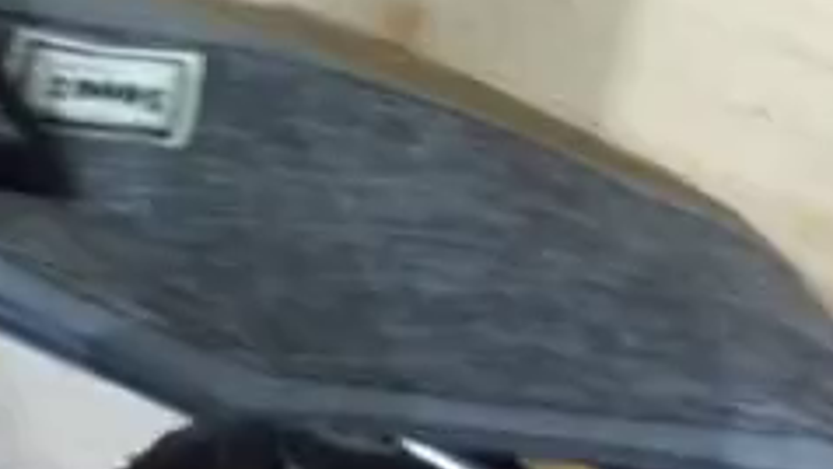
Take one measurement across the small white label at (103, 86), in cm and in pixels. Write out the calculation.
Real size ≈ 1.9 cm
Endpoints: (96, 136), (109, 46)
Size in the image = √((109 − 96)² + (136 − 46)²) = 91 px
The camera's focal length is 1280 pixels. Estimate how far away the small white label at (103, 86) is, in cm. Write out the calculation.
Depth = focal length × real size ÷ size in the image = 1280 × 1.9 ÷ 91 = 26.7 cm
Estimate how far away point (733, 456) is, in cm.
23.0
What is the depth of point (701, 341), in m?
0.239
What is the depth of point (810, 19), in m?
0.284
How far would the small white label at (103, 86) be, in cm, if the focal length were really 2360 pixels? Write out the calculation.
Depth = focal length × real size ÷ size in the image = 2360 × 1.9 ÷ 91 = 49.3 cm
